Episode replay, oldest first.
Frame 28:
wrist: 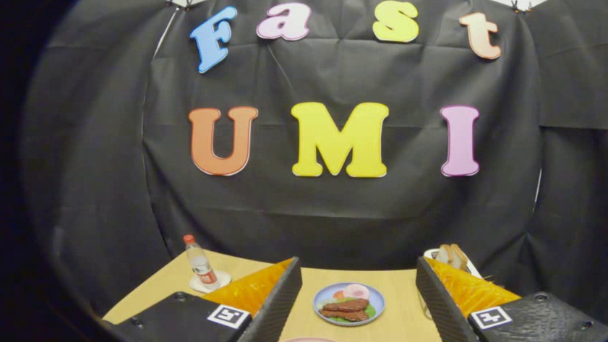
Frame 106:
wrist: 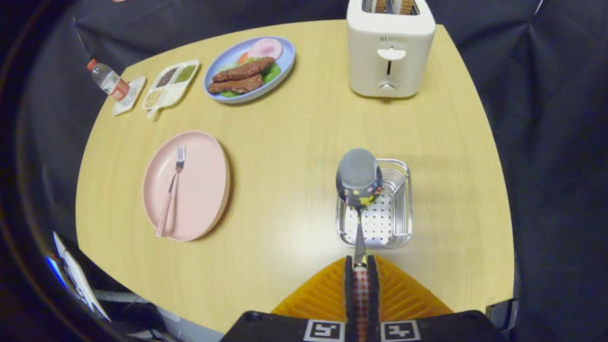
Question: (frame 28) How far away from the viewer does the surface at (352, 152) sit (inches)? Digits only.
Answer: 32.3

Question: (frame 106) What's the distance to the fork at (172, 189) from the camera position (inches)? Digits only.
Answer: 15.4

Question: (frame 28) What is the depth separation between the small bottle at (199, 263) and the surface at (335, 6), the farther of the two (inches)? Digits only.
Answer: 7.0

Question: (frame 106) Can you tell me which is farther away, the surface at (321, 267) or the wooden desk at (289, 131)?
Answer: wooden desk at (289, 131)

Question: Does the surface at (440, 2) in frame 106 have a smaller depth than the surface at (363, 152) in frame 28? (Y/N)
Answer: Y.

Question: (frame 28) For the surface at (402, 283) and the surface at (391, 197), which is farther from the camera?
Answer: surface at (391, 197)

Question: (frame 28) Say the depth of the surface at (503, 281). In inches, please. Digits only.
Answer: 27.7

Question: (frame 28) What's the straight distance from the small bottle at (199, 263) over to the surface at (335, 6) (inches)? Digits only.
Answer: 47.8

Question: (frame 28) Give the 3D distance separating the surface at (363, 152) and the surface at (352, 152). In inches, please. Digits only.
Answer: 1.5

